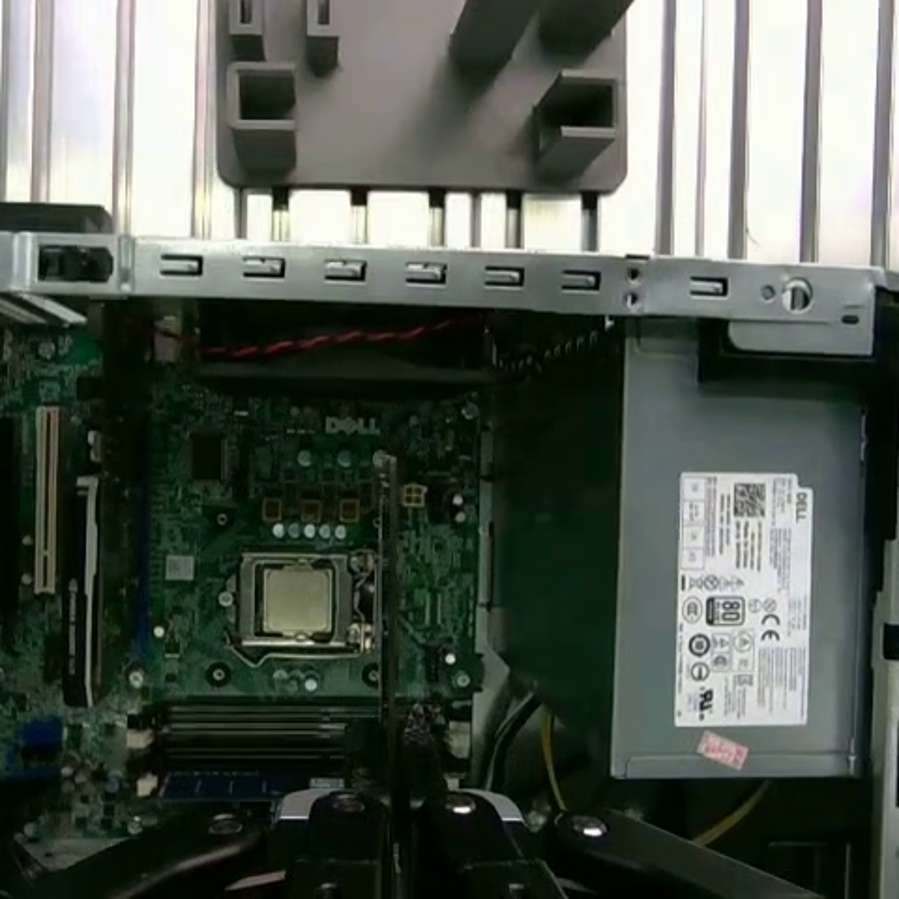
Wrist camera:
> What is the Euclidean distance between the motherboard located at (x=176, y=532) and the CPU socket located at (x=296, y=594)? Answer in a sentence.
They're about 6cm apart.
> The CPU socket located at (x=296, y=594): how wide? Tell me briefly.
5cm, roughly.
